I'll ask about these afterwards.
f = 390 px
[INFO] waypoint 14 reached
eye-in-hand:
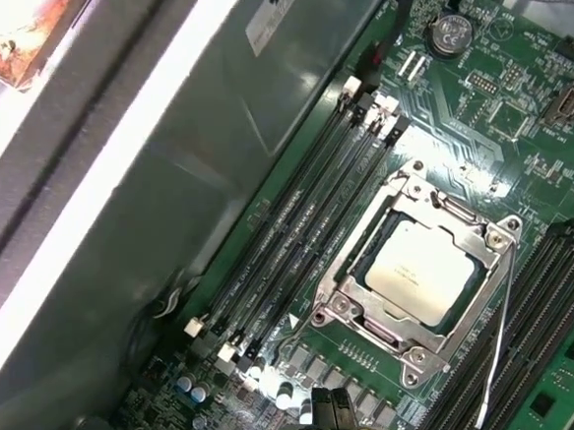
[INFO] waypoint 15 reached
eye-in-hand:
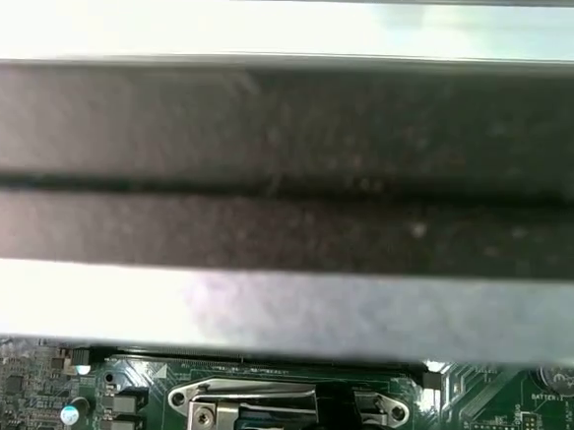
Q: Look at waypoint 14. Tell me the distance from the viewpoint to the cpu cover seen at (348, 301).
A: 7.7 in
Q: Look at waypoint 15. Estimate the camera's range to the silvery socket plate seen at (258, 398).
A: 6.4 in
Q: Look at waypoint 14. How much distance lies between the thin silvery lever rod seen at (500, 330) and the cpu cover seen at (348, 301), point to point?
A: 2.9 in
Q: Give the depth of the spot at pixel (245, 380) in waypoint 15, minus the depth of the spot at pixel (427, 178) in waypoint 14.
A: -1.5 in
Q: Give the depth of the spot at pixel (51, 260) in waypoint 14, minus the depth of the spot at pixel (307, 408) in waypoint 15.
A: -4.0 in
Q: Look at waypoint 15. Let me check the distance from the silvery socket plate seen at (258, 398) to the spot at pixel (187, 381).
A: 1.3 in
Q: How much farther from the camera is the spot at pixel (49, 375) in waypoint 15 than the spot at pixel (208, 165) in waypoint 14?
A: 1.4 in
